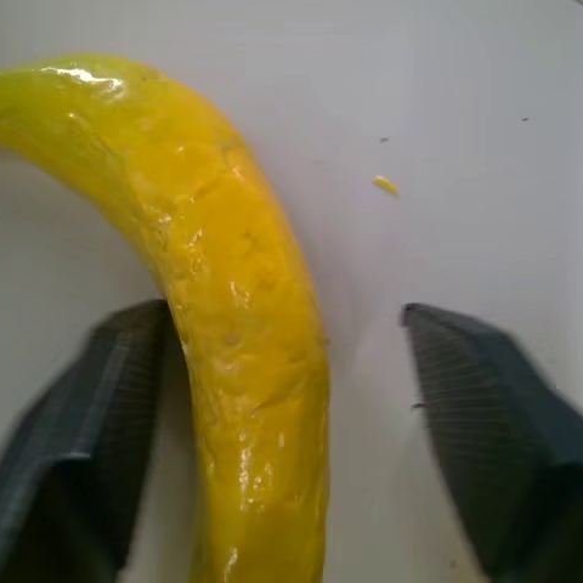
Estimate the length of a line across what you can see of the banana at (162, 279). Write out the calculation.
Real span ≈ 9.5 cm
Edge pixels: (20, 68), (325, 522)
Span in pixels = √((325 - 20)² + (522 - 68)²) = 547 px
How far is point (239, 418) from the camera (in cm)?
7.1
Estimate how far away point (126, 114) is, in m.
0.082
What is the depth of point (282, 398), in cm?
7.2
